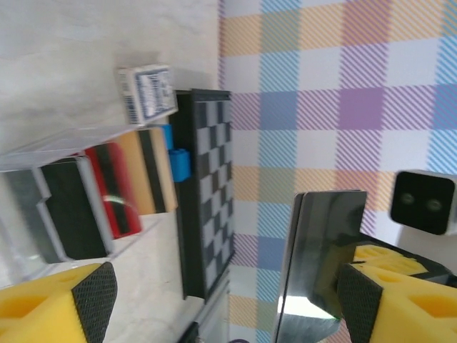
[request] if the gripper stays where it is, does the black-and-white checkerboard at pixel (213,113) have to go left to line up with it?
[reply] No
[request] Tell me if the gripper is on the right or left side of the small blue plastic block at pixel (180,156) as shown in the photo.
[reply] Right
